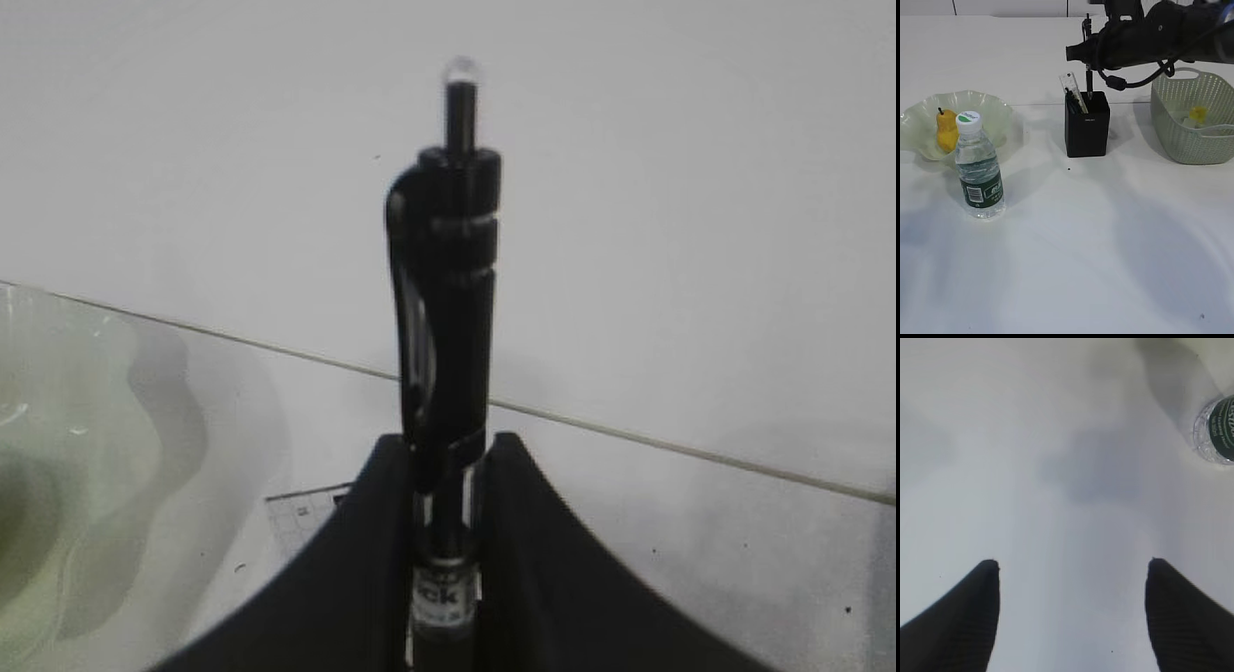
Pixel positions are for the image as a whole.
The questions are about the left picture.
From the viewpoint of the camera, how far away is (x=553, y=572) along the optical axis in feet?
0.252

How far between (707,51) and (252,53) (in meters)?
0.366

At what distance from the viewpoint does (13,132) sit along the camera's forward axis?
1.784 feet

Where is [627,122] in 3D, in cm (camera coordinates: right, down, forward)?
(12.1, -14.3, 46.0)

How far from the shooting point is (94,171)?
496 mm

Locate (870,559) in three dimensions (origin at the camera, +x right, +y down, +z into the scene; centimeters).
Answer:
(16.2, 8.6, 27.0)

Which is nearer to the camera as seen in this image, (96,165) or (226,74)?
(96,165)

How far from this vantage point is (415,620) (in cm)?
12.6

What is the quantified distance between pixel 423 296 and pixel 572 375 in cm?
25.3

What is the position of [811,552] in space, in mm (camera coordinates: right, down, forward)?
(142, 85, 275)

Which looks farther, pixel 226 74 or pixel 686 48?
pixel 226 74

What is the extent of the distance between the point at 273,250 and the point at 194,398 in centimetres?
10.8

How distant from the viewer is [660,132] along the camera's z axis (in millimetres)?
449

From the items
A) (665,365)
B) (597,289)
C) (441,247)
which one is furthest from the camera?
(597,289)

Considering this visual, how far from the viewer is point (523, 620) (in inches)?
2.88

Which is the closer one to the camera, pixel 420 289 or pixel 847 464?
pixel 420 289

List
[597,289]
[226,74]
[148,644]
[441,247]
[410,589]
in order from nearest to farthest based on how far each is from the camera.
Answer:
[441,247]
[410,589]
[148,644]
[597,289]
[226,74]

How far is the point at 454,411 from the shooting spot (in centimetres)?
10.5

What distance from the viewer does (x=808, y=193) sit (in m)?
0.397

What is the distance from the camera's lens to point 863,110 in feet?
1.430

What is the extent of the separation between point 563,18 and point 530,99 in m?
0.114

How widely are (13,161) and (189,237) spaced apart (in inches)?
7.44

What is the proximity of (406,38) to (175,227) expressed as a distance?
25.5 centimetres
